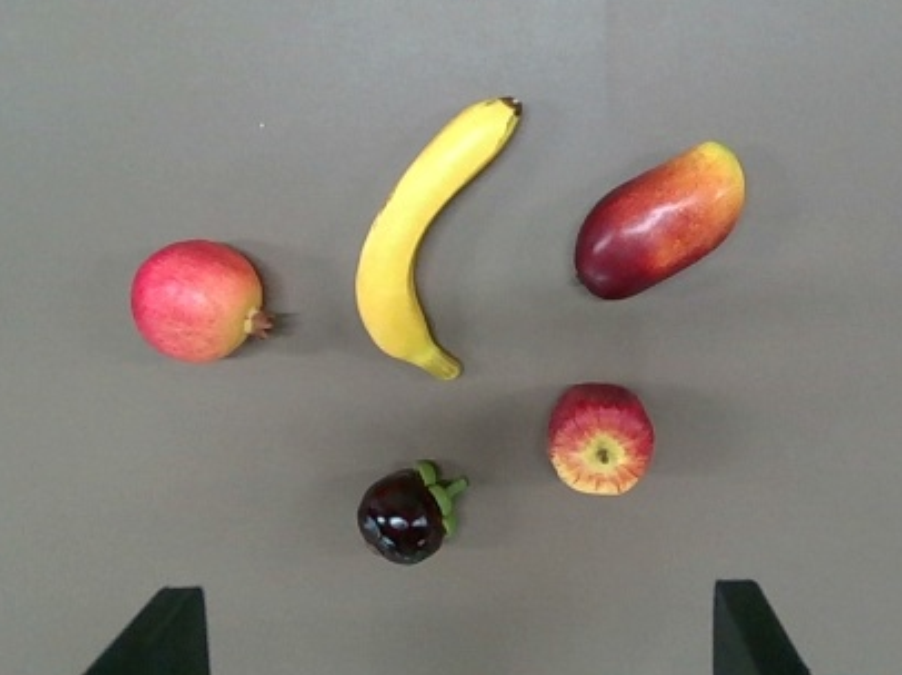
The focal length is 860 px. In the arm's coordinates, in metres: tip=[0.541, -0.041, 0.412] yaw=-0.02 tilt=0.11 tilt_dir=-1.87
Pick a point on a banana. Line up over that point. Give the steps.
Banana: at (472, 140)
Going straight down, the gripper lands at: (524, 247)
Error right in the image ~ -0.029 m
Error up in the image ~ 0.072 m
Image right, in the arm's axes = (cos(yaw), sin(yaw)) = (cos(-0.02), sin(-0.02)) = (1.000, -0.020)
Image up, in the arm's axes = (-sin(yaw), cos(yaw)) = (0.020, 1.000)
Move = error right * image right + error up * image up = -0.029 * (1.000, -0.020) + 0.072 * (0.020, 1.000) = (-0.028, 0.073) m
New position = tip + move = (0.541, -0.041) + (-0.028, 0.073) = (0.513, 0.032) m
Length of the move = sqrt((-0.028)**2 + 0.073**2) = 0.078 m
Lined up already (within 0.02 m)? 0.078 >= 0.02, so no
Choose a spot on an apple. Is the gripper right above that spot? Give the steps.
Apple: at (598, 425)
Going straight down, the gripper lands at: (524, 247)
Error right in the image ~ 0.047 m
Error up in the image ~ -0.104 m
Image right, in the arm's axes = (cos(yaw), sin(yaw)) = (cos(-0.02), sin(-0.02)) = (1.000, -0.020)
Image up, in the arm's axes = (-sin(yaw), cos(yaw)) = (0.020, 1.000)
Move = error right * image right + error up * image up = 0.047 * (1.000, -0.020) + (-0.104) * (0.020, 1.000) = (0.045, -0.105) m
New position = tip + move = (0.541, -0.041) + (0.045, -0.105) = (0.586, -0.146) m
Length of the move = sqrt(0.045**2 + (-0.105)**2) = 0.114 m
Lined up (within 0.02 m)? 0.114 >= 0.02, so no
